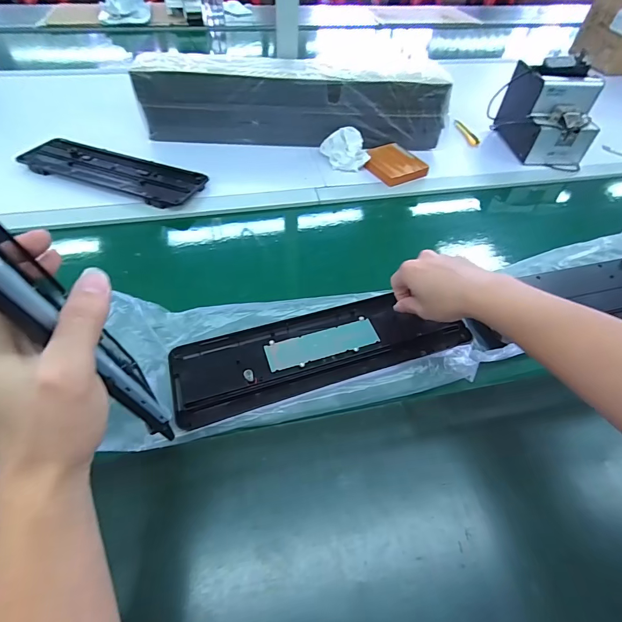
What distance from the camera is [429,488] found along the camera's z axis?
0.36m

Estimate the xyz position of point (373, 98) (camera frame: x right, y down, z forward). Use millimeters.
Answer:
(122, -420, 726)

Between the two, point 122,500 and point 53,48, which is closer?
point 122,500

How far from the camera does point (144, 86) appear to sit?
2.314ft

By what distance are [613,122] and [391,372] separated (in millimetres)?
1379

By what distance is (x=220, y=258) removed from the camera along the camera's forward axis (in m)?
0.60

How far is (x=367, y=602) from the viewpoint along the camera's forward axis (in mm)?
305

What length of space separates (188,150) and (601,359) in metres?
0.79

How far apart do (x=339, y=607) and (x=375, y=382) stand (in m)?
0.20

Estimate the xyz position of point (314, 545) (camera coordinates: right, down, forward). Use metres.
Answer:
(0.003, 0.207, 0.330)

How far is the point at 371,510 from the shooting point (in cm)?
34.8

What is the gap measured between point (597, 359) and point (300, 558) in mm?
293

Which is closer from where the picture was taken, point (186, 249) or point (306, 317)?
point (306, 317)

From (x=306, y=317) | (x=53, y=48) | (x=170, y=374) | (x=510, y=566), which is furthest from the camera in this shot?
(x=53, y=48)

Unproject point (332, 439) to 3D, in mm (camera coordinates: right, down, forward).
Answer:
(22, 133, 386)

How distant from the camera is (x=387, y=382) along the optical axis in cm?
41.1

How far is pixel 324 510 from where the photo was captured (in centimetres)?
34.8

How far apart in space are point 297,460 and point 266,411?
0.06m

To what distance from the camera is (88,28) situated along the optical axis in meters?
1.29

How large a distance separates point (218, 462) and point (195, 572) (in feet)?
0.29

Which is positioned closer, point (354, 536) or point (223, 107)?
point (354, 536)

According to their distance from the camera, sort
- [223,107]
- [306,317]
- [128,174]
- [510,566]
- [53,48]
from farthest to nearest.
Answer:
[53,48] > [223,107] > [128,174] > [306,317] > [510,566]

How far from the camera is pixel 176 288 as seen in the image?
0.58m
